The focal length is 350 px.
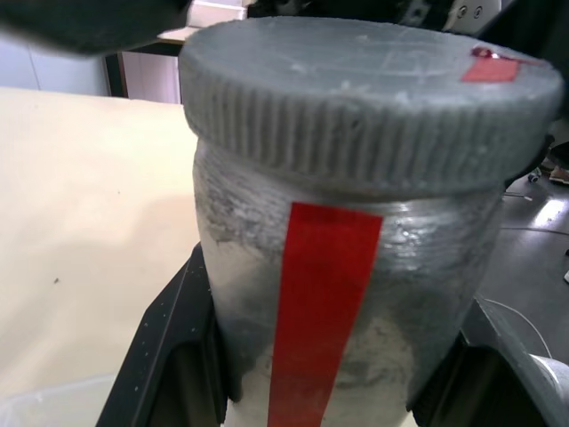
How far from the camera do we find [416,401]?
0.07 m

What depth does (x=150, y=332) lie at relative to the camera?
2.34 inches

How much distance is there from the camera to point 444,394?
0.06m

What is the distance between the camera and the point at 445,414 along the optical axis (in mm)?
63

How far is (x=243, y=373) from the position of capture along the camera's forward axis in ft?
0.20

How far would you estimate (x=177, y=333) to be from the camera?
5.8 cm

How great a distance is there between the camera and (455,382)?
6.1cm

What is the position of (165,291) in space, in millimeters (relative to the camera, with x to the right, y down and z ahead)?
(-23, 15, 66)

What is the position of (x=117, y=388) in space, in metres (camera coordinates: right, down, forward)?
(-0.027, 0.028, 0.055)

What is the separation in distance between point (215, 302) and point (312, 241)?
2.1 centimetres

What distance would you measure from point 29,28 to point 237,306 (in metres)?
0.08

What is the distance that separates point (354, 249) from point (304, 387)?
0.082 ft

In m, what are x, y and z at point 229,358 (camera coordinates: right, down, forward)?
(-0.010, 0.026, 0.064)

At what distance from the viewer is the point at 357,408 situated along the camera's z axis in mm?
61

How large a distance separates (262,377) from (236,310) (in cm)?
1.4

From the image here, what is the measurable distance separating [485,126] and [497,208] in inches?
0.71

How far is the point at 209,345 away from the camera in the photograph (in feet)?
0.20
